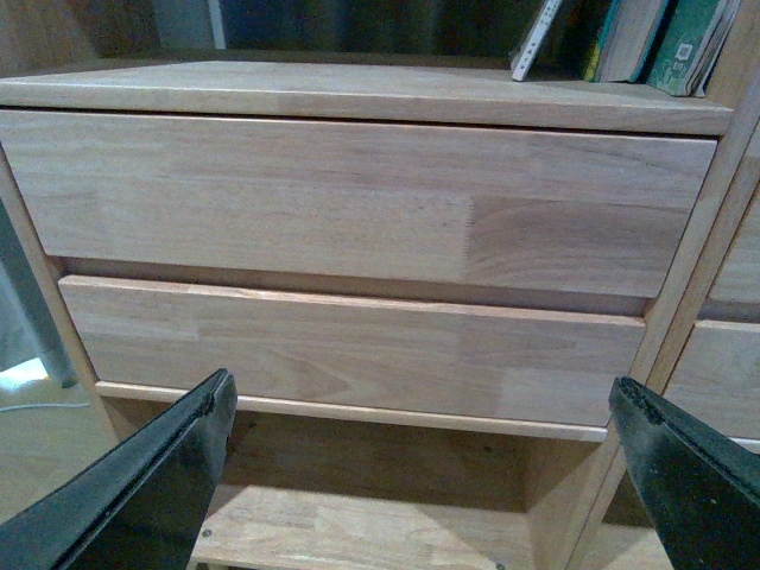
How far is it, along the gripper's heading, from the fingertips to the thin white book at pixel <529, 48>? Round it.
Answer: Approx. 0.36 m
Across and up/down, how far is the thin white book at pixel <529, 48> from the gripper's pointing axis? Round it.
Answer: Right by 0.12 m, up by 0.05 m
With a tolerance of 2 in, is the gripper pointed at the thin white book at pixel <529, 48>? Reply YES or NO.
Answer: NO
